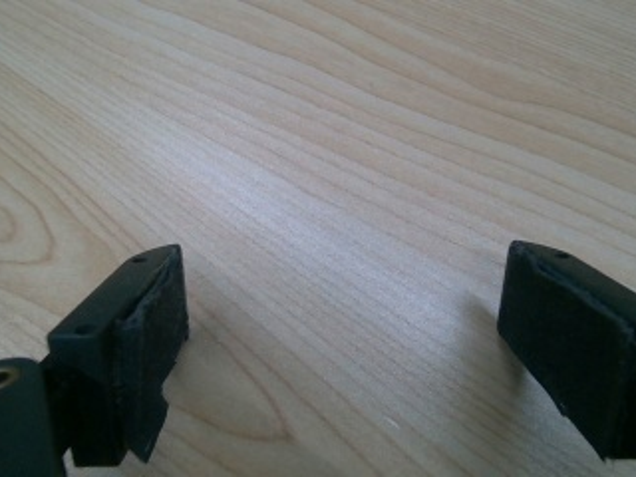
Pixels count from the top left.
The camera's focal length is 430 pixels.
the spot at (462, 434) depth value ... 10 centimetres
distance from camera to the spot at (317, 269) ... 11 centimetres
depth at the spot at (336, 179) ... 13 centimetres
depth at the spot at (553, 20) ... 16 centimetres
